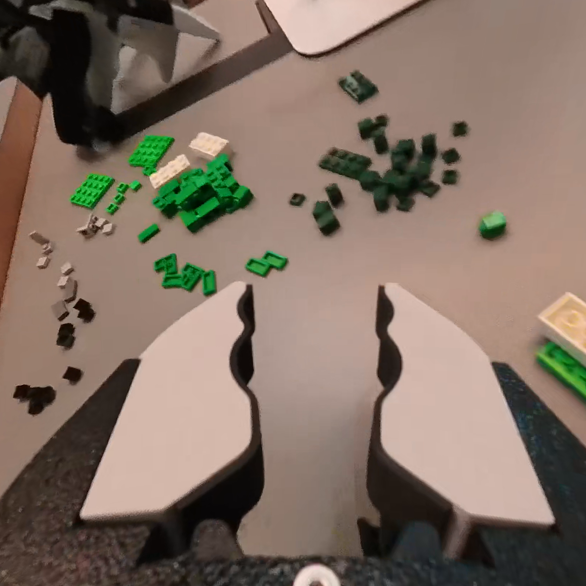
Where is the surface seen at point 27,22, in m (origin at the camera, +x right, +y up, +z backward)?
(-0.207, 0.212, -0.340)

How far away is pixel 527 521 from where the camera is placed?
0.058m

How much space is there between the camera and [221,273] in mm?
249

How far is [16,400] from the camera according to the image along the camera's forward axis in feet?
0.846

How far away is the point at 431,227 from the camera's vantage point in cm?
21.0

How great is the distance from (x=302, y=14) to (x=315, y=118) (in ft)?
0.466

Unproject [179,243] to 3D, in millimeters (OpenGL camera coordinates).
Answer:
(-76, 33, -279)

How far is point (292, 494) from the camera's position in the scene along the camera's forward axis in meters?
0.167

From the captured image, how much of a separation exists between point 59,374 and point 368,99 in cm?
27.4

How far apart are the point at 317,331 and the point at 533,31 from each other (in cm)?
23.9

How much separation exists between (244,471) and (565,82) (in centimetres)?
27.2

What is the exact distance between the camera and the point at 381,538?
5.74 inches

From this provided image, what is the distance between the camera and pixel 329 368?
0.191 meters

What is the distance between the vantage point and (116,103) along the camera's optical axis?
1.378ft

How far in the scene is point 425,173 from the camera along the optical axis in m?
0.224

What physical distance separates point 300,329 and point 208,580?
160 millimetres

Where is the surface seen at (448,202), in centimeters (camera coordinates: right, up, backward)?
(8.5, 4.8, -21.4)
